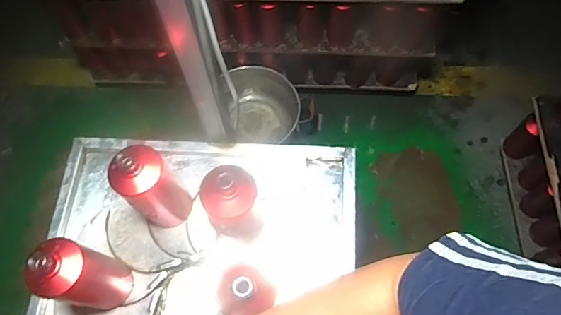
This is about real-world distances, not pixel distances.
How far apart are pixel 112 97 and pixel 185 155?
107.4cm

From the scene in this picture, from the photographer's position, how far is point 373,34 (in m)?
1.39

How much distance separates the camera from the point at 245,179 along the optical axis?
63.4 centimetres

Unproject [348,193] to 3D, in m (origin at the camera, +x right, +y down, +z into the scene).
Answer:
(0.124, 0.065, 0.796)

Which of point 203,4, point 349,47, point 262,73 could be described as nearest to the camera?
point 203,4

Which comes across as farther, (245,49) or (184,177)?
(245,49)

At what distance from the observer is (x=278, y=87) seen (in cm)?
155.0

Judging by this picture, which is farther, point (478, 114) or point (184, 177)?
point (478, 114)

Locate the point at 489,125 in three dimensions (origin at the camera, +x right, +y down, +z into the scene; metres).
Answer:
(0.769, -0.118, 1.605)

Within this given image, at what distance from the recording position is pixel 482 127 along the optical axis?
161.1 centimetres

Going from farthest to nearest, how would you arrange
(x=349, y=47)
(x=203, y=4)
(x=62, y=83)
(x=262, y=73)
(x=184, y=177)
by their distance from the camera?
(x=62, y=83) > (x=262, y=73) > (x=349, y=47) > (x=184, y=177) > (x=203, y=4)

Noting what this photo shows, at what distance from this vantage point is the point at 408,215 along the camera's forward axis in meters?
1.48

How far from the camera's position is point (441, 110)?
1.62 meters

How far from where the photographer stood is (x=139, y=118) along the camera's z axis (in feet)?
5.89

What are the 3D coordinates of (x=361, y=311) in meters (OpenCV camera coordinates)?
(0.077, 0.146, 0.412)

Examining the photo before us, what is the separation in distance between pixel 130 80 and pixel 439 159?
1.20 metres

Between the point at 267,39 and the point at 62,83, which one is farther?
the point at 62,83

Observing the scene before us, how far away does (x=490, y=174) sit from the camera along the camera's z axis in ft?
4.97

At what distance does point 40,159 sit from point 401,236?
1418 millimetres

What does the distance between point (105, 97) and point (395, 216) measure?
4.032ft

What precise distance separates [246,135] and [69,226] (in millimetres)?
824

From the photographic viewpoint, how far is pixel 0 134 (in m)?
1.64

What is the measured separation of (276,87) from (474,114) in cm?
73.3
